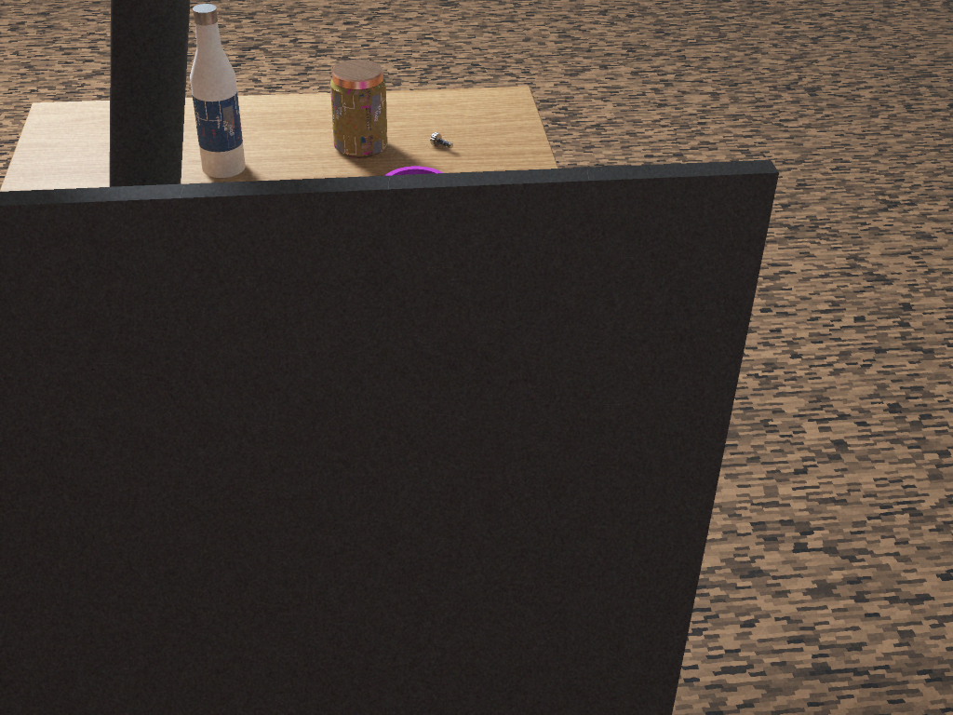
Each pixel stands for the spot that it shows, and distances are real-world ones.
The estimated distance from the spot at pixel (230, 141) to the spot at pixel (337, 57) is 2.51 metres.
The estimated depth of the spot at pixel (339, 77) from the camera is 1.66 metres.
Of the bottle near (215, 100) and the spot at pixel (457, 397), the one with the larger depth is the bottle near (215, 100).
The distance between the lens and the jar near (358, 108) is 1.67 metres.
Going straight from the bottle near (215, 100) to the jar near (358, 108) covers 0.20 metres.
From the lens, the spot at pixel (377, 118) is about 1.69 metres away.
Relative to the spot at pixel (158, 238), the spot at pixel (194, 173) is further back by 0.82 metres.
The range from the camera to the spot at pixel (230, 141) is 1.65 metres.
